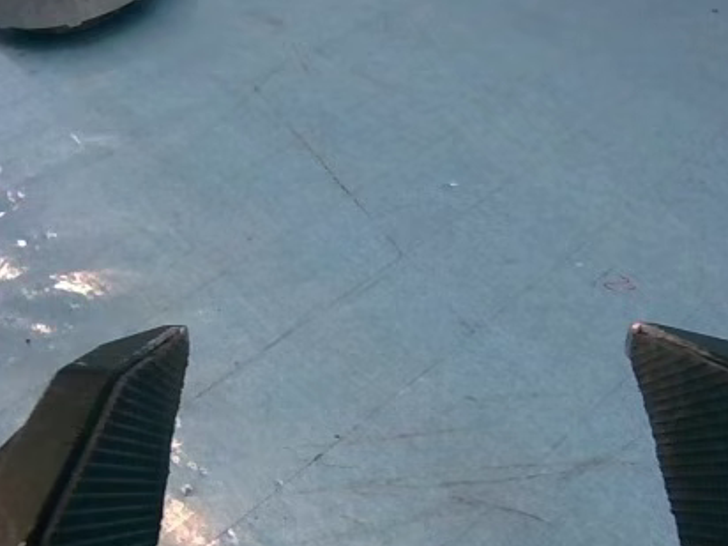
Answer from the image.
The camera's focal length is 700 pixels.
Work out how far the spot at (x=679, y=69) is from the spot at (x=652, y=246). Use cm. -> 10.9
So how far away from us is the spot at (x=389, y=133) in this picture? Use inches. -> 10.7
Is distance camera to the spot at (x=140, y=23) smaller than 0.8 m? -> yes
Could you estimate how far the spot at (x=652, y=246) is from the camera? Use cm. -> 22.9
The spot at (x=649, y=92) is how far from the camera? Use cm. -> 28.6
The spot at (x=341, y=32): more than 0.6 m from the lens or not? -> no
